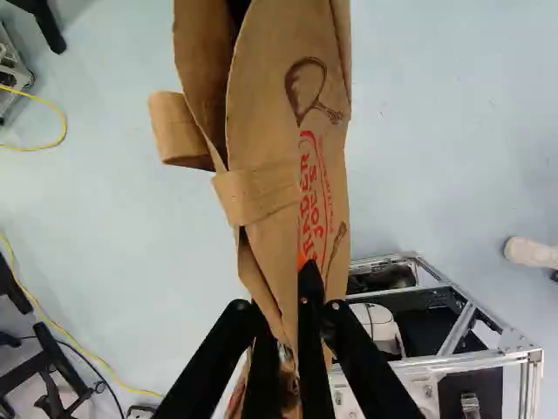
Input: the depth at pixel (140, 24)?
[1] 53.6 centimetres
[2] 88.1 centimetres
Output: [2]
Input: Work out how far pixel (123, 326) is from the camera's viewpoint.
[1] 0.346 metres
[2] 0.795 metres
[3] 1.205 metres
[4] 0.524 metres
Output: [3]
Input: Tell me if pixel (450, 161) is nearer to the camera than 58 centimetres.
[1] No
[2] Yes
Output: [1]
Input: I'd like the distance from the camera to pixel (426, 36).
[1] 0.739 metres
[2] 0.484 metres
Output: [1]
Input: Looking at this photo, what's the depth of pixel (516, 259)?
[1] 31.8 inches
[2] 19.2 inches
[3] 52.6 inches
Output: [1]
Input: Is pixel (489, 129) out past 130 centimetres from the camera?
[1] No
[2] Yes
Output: [1]
